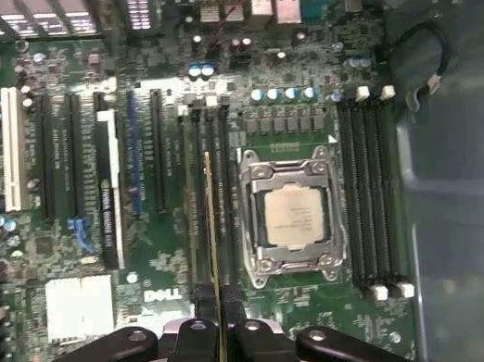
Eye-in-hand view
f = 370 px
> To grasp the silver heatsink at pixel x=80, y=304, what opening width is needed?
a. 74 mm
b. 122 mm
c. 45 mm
c
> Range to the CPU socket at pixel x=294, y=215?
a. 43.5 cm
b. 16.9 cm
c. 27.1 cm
c
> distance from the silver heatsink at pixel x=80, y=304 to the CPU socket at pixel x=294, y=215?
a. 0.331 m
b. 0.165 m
b
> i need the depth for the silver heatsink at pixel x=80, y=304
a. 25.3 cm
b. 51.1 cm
a
